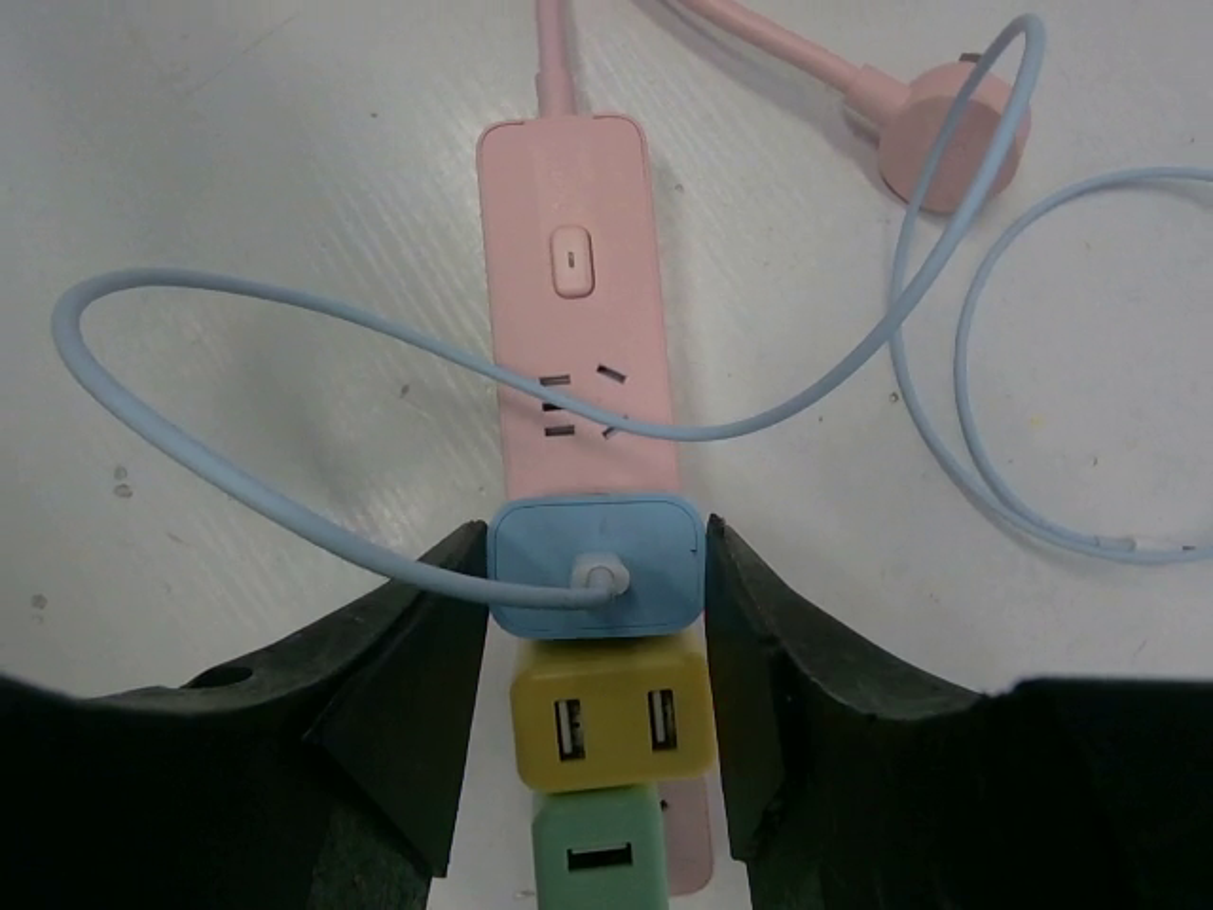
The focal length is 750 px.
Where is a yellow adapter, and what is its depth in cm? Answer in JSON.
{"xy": [613, 711], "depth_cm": 14.2}
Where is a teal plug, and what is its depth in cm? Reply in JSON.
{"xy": [599, 842], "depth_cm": 14.2}
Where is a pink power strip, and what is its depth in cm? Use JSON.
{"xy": [565, 184], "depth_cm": 18.7}
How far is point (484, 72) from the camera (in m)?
0.21
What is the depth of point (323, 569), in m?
0.21
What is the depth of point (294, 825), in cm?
6.2
